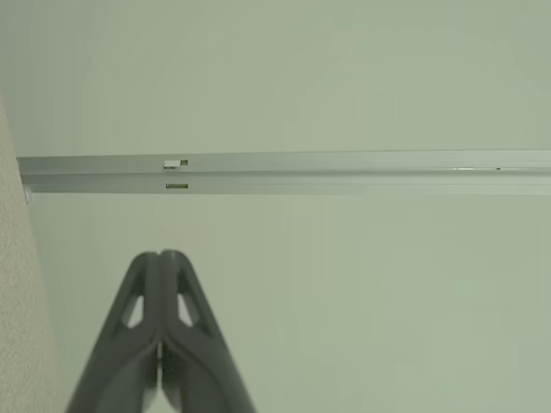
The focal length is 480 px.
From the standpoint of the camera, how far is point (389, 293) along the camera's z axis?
81.8cm

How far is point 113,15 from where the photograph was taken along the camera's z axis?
582mm

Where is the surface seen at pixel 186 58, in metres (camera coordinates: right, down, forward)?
(-0.112, -0.188, 0.612)

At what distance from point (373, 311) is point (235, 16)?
50.9 centimetres

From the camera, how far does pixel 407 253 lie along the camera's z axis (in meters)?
0.788

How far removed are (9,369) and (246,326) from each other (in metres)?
0.521

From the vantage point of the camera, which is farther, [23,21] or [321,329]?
[321,329]

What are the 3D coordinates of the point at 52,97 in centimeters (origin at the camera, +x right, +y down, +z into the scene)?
(-30.3, -15.5, 62.1)

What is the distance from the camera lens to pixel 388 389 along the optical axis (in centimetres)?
90.9

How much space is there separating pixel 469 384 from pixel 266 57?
68.1cm

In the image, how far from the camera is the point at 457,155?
715 millimetres

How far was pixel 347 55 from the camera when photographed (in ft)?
2.060

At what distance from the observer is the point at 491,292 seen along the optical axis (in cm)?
84.1

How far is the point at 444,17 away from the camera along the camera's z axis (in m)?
0.633

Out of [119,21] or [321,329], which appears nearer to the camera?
[119,21]

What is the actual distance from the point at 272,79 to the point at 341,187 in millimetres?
182

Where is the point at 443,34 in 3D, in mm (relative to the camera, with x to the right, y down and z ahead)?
(191, -201, 639)

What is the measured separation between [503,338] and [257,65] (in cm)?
61.9

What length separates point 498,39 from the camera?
654 millimetres

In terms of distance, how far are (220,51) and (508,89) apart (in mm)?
359

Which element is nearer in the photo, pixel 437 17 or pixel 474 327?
pixel 437 17
